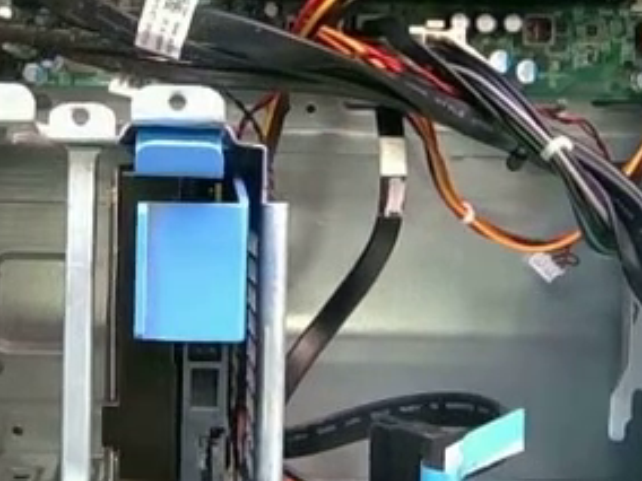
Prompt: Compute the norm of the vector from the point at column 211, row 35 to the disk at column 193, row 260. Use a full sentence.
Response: Going straight from the point at column 211, row 35 to the disk at column 193, row 260 covers 3.4 in.

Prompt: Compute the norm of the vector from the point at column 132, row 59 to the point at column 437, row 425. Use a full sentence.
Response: Going straight from the point at column 132, row 59 to the point at column 437, row 425 covers 4.8 in.

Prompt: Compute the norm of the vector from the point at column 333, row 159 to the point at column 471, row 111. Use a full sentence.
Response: Going straight from the point at column 333, row 159 to the point at column 471, row 111 covers 3.0 in.

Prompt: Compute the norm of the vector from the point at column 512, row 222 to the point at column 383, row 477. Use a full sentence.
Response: Going straight from the point at column 512, row 222 to the point at column 383, row 477 covers 5.9 in.

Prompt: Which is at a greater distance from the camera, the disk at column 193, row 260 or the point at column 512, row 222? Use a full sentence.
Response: Between the disk at column 193, row 260 and the point at column 512, row 222, the greater distance from the camera belongs to the point at column 512, row 222.

